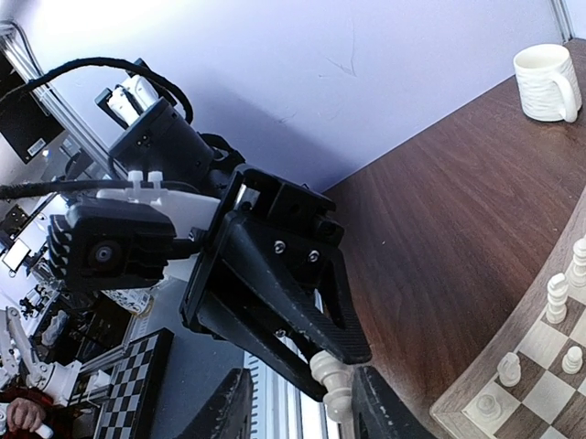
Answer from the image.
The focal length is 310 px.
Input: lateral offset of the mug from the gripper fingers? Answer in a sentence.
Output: The arm's lateral step to align the jaws with the mug is 31.8 cm right.
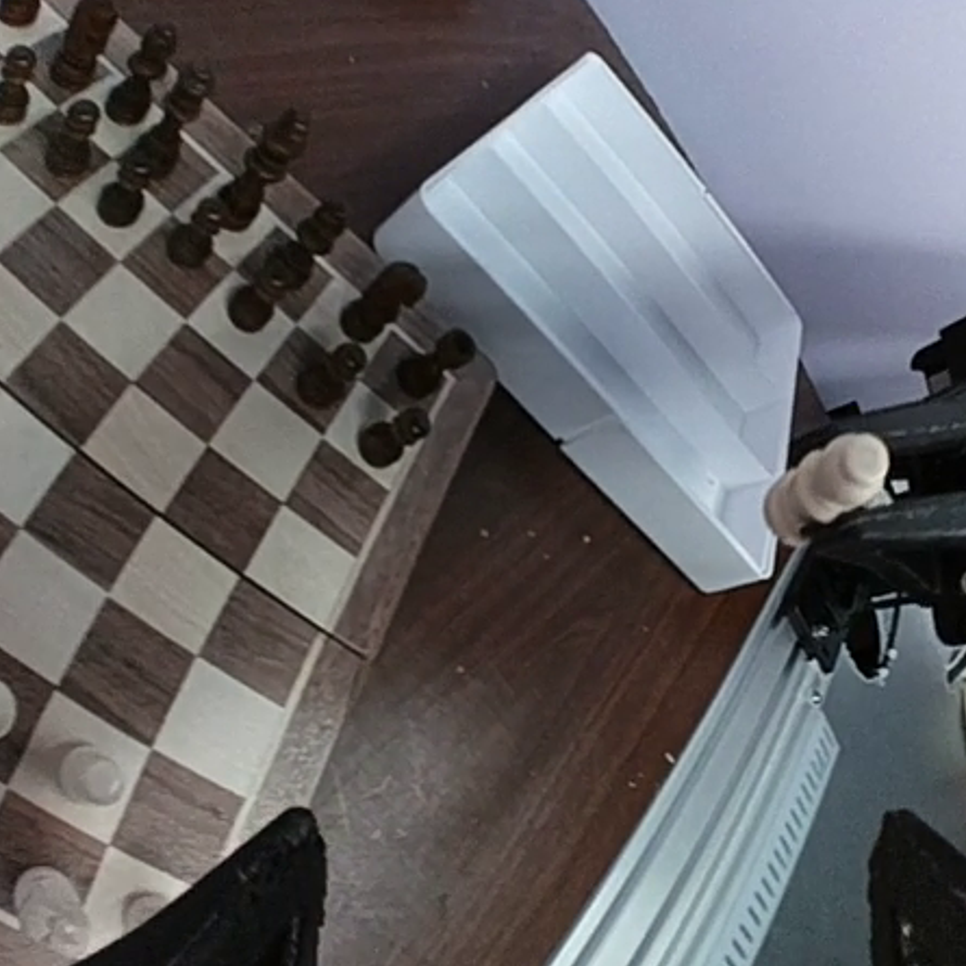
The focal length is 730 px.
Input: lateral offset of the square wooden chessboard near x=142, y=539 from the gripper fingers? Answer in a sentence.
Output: The arm's lateral step to align the jaws with the square wooden chessboard is 12.9 cm left.
